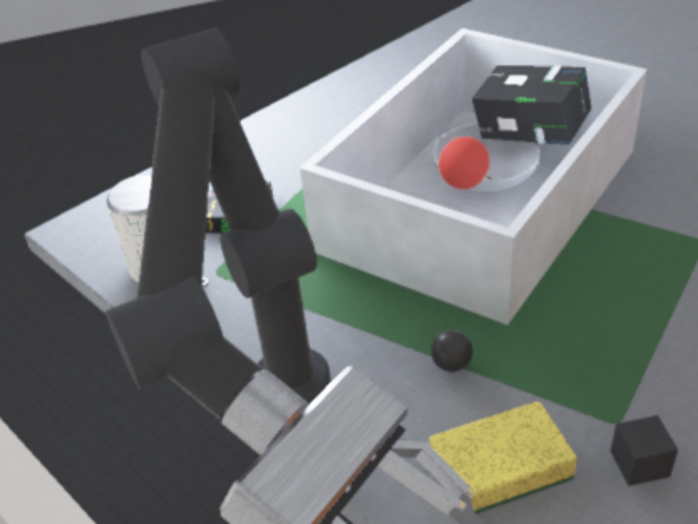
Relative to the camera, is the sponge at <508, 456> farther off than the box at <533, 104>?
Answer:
no
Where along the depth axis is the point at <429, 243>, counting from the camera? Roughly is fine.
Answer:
roughly 91cm
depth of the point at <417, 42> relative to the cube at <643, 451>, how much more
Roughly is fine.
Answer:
roughly 70cm
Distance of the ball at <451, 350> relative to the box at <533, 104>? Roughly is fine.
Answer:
roughly 37cm
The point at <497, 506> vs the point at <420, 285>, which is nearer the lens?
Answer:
the point at <497, 506>
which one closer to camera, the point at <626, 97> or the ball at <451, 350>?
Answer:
the ball at <451, 350>
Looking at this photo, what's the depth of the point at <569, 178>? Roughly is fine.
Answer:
roughly 94cm
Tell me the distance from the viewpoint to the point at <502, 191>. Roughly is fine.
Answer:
roughly 110cm
